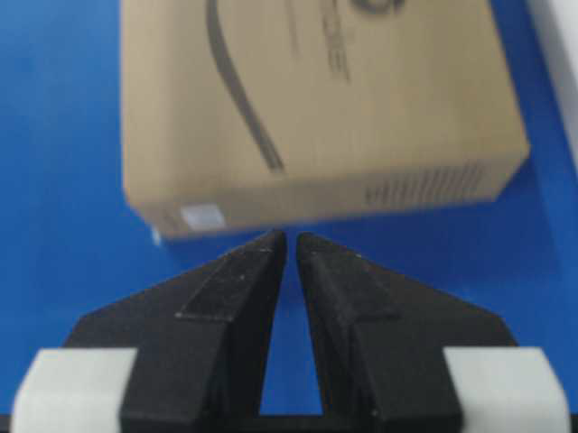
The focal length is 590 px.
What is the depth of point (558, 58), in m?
0.369
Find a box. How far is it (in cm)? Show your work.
Position in the image: (316, 108)
Edges: (122, 119), (521, 119)
Span in the image = 521 − 122 = 399 px
Real span ≈ 20.5 cm
Depth = focal length × real span / span in the image = 590 × 20.5 / 399 = 30.3 cm
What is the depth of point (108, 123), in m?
0.383
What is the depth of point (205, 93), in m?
0.309
